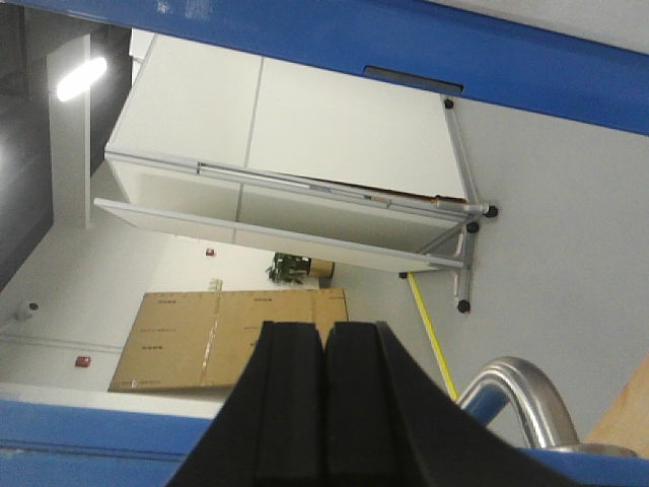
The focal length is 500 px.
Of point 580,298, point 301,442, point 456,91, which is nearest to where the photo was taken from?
point 301,442

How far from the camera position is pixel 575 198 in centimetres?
169.4

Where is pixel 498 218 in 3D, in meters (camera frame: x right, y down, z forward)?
(0.765, -0.039, 2.205)

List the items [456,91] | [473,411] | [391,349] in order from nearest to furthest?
[391,349] → [473,411] → [456,91]

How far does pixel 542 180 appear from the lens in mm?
1951

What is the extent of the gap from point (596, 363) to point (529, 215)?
647 millimetres

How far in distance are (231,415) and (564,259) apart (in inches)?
71.05

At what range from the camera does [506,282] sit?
6.584ft

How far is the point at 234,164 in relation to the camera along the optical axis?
2.194m

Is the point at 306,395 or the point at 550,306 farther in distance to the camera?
the point at 550,306

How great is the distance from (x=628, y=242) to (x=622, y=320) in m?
0.218

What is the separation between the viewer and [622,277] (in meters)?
1.435

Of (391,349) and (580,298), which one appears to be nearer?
(391,349)

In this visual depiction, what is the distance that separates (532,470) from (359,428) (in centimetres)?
2.7

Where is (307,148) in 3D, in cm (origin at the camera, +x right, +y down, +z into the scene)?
(-7.6, -37.7, 238.8)

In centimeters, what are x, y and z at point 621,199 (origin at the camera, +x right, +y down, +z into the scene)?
(87.4, -8.3, 148.8)

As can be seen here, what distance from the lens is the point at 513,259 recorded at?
1.998 meters

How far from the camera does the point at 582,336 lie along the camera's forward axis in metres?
1.625

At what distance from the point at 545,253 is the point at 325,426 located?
1893 mm

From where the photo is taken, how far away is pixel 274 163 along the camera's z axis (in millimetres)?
2279

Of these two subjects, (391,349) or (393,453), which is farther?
(391,349)

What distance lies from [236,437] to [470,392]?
0.233 meters

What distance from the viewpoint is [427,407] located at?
0.083 meters
